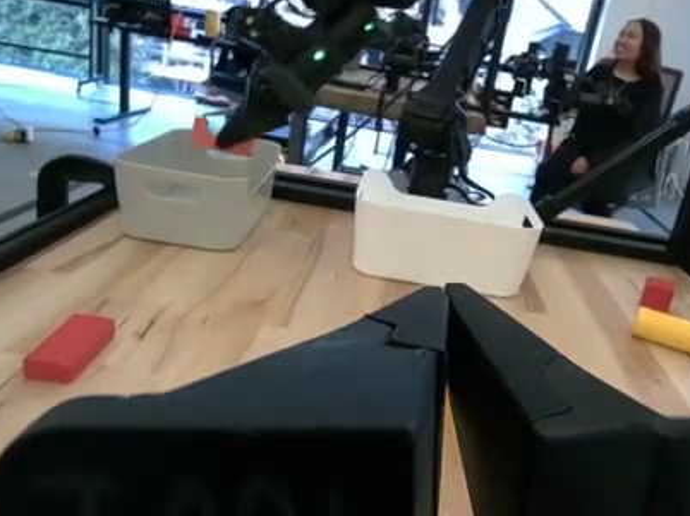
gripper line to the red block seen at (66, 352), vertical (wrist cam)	down 6.3 inches
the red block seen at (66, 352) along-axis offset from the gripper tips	8.7 inches
